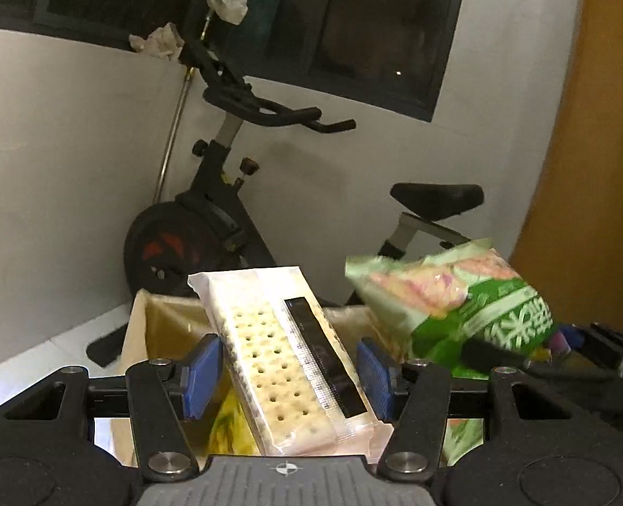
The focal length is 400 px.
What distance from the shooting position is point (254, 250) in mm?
1153

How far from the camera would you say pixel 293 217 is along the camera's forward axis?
1374 millimetres

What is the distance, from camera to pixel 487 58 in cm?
104.8

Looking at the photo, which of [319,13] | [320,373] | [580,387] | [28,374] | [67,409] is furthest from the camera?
[319,13]

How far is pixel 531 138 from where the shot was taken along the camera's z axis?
41.03 inches

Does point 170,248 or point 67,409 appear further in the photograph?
point 170,248

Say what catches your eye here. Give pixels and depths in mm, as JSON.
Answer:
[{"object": "cracker packet", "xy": [457, 310], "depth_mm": 228}]

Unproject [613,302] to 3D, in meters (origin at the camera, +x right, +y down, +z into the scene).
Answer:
(0.557, 0.093, 0.582)

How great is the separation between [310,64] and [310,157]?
1.232 ft

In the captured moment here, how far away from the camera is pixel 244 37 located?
1440 millimetres

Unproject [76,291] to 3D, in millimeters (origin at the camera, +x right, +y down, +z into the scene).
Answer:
(-809, 138, 1214)

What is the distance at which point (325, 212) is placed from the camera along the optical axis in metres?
1.33

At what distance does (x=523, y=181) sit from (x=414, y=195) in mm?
415

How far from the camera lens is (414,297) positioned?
0.24m

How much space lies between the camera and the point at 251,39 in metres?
1.44

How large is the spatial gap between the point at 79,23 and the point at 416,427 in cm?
133.7

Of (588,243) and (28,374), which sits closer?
(588,243)

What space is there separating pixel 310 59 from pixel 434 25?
0.47 m
